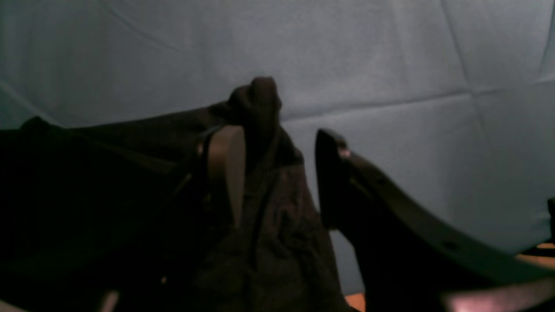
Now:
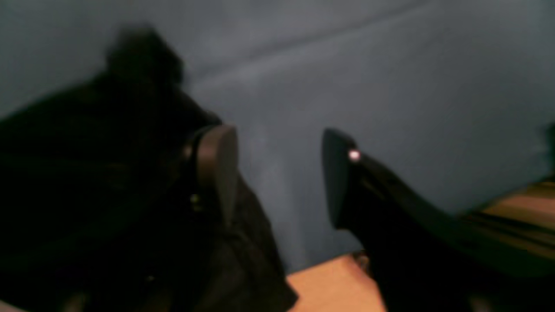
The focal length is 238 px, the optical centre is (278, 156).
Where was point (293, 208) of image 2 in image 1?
hidden
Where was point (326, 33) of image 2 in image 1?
[389, 101]
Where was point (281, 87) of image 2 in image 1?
[350, 136]
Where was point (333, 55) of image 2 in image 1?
[393, 118]
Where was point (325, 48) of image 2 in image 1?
[387, 112]
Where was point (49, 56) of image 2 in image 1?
[175, 82]
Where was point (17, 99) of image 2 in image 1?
[143, 109]
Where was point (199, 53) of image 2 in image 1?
[291, 100]
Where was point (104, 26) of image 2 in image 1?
[222, 67]
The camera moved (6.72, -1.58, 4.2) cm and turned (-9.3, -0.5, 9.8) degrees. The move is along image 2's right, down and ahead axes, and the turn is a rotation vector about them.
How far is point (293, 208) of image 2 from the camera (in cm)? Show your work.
In image 1: hidden, so can't triangulate
Depth by eye ≈ 19.0 cm
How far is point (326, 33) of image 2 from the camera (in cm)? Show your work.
In image 1: (389, 101)
Lens distortion: small
Corrected for the turn = (389, 101) rotated by (9.3, 0.5, -9.8) degrees = (383, 38)
Disparity in x = 383 − 326 = 57 px
Pixels from centre = 383 − 278 = 105 px
Depth = (focal length × move right − pixels from centre × move ahead) ÷ disparity = (238 × 6.72 − 105 × 4.2) ÷ 57 = (1599.36 − 441) ÷ 57 = 1158.36 ÷ 57 = 20.3 cm
